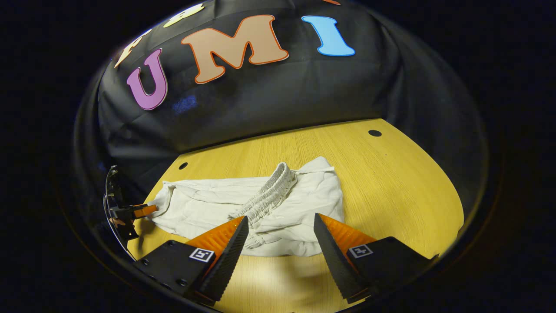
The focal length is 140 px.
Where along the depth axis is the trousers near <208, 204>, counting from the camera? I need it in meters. 0.337 m
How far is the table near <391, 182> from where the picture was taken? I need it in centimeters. 25.7 cm
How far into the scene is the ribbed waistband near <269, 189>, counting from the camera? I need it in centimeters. 24.4 cm
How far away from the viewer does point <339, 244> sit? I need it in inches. 3.2 in
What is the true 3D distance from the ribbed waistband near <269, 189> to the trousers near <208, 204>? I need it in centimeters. 21.7 cm
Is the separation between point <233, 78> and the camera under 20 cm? no
